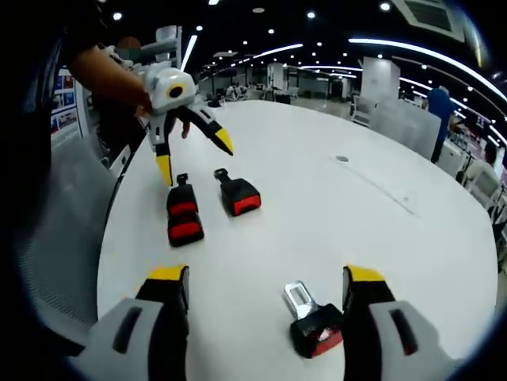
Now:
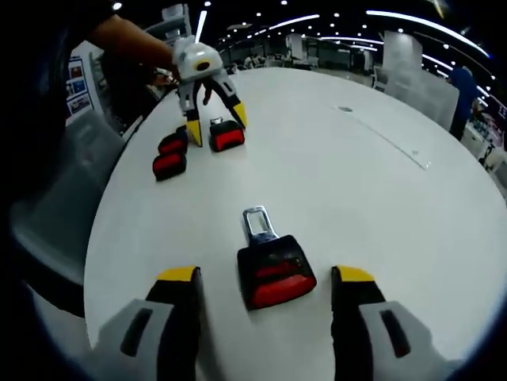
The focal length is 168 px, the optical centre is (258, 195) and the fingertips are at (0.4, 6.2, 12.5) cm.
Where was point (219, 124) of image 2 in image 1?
[229, 181]
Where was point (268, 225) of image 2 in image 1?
[308, 297]
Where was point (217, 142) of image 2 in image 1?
[235, 206]
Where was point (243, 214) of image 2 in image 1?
[284, 289]
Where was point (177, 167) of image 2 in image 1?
[196, 235]
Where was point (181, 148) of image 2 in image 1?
[193, 210]
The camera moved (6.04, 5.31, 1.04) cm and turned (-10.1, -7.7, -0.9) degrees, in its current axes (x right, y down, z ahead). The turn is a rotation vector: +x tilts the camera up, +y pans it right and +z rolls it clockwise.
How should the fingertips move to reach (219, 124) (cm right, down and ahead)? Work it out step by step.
Match in image 1: (229, 181)
Lens distortion: too large to triangulate
Depth ≈ 26.7 cm
Right of the camera ≈ -6.7 cm
Down from the camera ≈ -12.3 cm
Offset = (right, down, depth) - fingertips = (-6.7, -12.3, 26.7) - (0.4, 6.2, 12.5) = (-7.1, -18.5, 14.2) cm
Between the fingers? no
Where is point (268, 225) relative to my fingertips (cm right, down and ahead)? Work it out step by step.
Match in image 1: (308, 297)
Lens distortion: too large to triangulate
Depth ≈ 14.7 cm
Right of the camera = (x - centre x) × depth / focal length = (268 - 258) × 14.7 / 168 = 0.9 cm
Down from the camera = (y - centre y) × depth / focal length = (225 - 195) × 14.7 / 168 = 2.6 cm
Offset = (right, down, depth) - fingertips = (0.9, 2.6, 14.7) - (0.4, 6.2, 12.5) = (0.5, -3.6, 2.2) cm
Between the fingers? no
